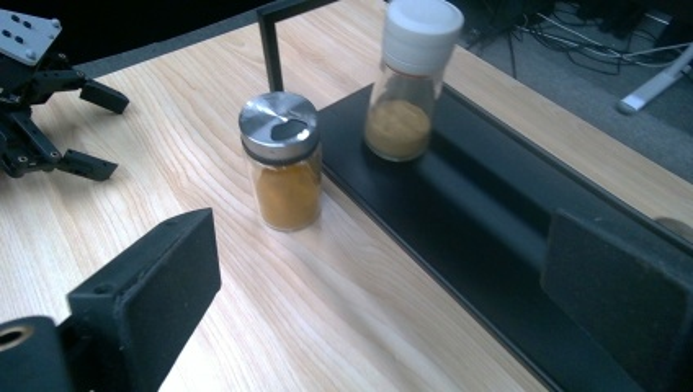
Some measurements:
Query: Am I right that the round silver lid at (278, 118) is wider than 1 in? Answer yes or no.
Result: yes
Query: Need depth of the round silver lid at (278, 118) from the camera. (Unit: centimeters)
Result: 25.9 cm
